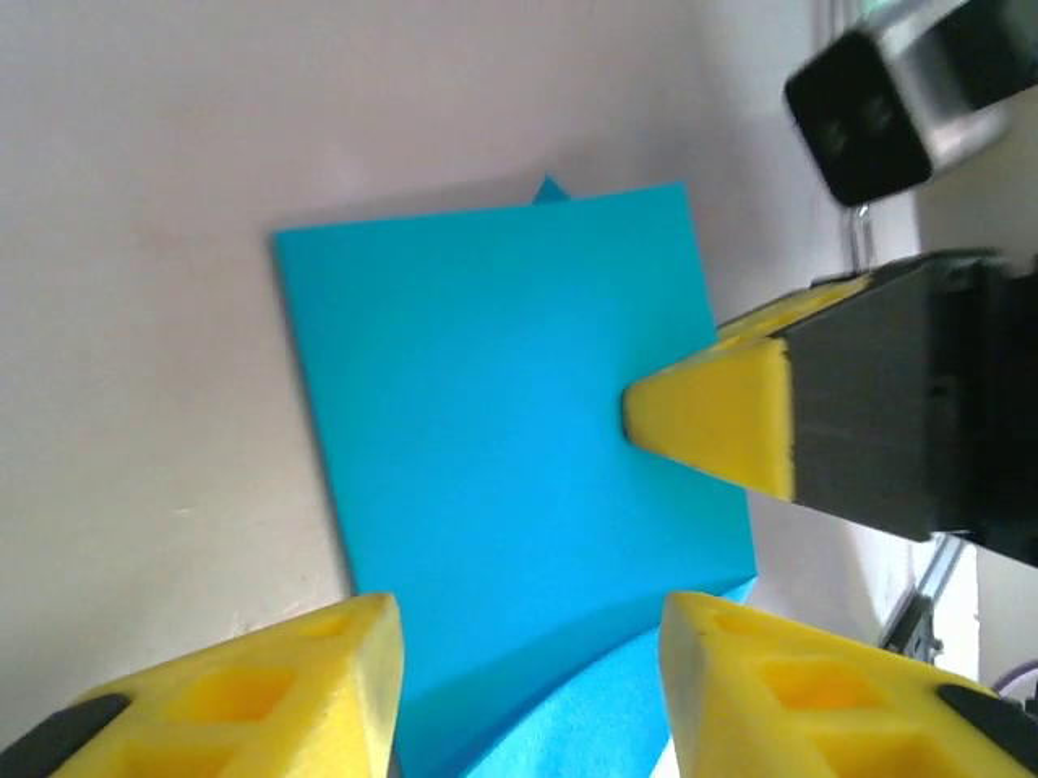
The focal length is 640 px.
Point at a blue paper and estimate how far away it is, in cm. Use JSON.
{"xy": [474, 344], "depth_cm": 13.7}
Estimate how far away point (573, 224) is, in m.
0.149
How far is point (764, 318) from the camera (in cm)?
16.0
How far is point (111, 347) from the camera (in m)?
0.096
